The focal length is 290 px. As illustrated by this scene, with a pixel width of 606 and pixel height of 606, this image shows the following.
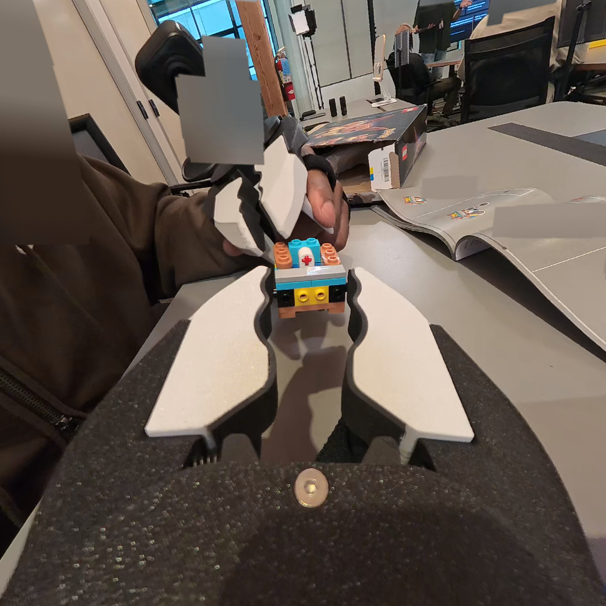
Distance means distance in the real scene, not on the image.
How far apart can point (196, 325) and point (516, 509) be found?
0.088 meters

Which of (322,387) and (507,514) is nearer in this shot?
(507,514)

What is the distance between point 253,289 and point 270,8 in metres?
6.421

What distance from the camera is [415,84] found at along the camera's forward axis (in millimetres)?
3292

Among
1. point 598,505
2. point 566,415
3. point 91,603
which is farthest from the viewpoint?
point 566,415

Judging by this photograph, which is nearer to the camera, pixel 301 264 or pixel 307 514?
pixel 307 514

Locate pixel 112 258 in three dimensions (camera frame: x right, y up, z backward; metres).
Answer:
(-0.205, 0.049, -0.311)

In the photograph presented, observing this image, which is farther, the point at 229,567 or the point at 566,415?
the point at 566,415

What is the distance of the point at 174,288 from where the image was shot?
0.414m

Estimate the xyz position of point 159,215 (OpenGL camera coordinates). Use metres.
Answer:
(-0.192, 0.117, -0.382)

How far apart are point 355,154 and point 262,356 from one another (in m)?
0.571

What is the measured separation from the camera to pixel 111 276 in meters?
0.307

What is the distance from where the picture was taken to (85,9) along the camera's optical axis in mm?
2189

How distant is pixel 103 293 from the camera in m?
0.296

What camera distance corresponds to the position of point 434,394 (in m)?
0.072

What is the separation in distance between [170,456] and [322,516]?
0.032m

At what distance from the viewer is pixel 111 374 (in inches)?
11.30

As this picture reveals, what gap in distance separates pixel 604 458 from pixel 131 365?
34.6 cm

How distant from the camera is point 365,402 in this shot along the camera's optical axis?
0.230 ft

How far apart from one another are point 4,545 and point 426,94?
181.55 inches

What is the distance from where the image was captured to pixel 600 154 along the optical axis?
37.7 centimetres

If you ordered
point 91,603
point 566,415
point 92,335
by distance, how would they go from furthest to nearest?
point 92,335
point 566,415
point 91,603

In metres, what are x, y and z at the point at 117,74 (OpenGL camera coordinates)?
(-1.631, 2.014, -2.461)
